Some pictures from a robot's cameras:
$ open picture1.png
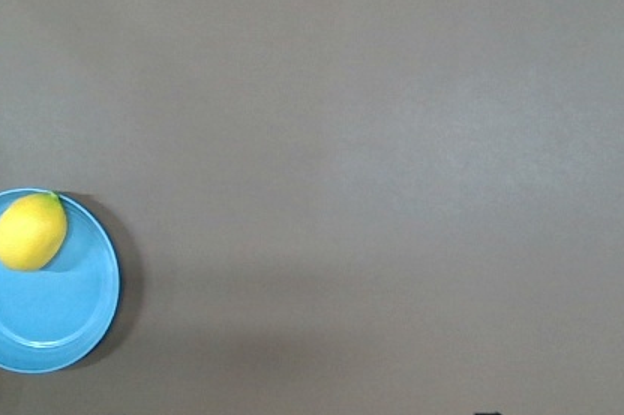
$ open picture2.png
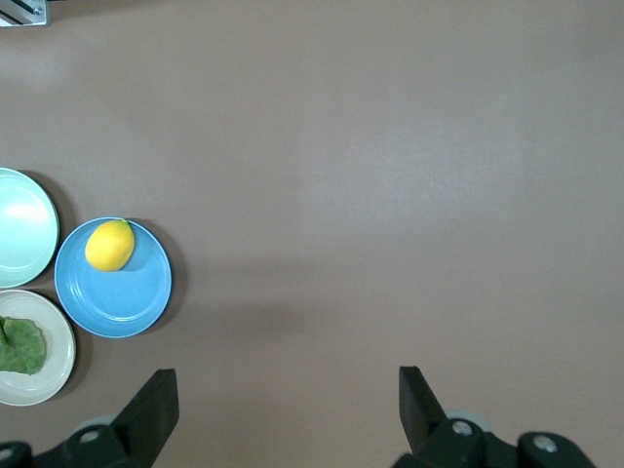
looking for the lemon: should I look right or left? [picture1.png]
left
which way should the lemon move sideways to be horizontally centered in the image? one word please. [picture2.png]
right
